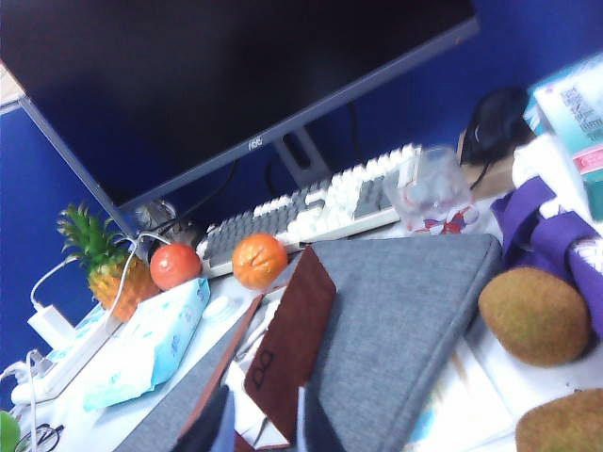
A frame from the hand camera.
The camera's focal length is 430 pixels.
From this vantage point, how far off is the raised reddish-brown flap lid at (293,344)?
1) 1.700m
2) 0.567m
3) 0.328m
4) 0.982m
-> 3) 0.328m
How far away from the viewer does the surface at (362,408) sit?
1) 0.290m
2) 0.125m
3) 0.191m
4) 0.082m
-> 1) 0.290m
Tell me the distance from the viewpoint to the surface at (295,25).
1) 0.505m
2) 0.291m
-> 1) 0.505m
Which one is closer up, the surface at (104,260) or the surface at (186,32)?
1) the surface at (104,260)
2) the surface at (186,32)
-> 2) the surface at (186,32)
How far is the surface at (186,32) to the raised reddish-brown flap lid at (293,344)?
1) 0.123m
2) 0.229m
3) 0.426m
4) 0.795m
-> 3) 0.426m
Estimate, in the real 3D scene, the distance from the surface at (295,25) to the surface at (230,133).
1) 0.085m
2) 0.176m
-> 2) 0.176m
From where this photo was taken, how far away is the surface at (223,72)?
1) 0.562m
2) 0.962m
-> 1) 0.562m
